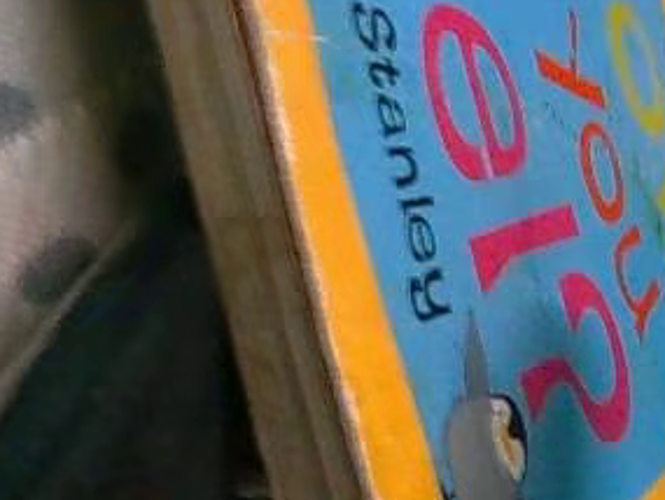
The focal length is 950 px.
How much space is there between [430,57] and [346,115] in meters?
0.024

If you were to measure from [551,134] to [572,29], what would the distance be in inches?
1.23

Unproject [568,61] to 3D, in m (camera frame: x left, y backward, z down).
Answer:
(-0.039, -0.151, -0.031)

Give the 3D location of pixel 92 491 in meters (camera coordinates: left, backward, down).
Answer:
(0.016, -0.067, 0.016)

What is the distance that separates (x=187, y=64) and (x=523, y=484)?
57mm

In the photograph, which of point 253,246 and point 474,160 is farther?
point 474,160

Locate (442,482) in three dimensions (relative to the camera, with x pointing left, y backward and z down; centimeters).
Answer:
(-1.0, -8.8, 2.1)

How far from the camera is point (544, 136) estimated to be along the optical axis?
13.3 cm

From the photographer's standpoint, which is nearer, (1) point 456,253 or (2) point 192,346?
(2) point 192,346

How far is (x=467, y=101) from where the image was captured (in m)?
0.113

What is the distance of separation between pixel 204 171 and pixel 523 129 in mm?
60

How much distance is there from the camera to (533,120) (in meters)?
0.131

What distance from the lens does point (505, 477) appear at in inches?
3.91

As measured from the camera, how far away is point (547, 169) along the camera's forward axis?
131mm

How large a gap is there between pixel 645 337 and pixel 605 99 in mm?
44

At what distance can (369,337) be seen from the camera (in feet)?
0.273

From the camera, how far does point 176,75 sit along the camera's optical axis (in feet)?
0.266

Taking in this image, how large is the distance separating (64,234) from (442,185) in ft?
0.128

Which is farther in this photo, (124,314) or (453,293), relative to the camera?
(453,293)

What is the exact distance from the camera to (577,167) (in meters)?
0.142

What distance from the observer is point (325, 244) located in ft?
0.261
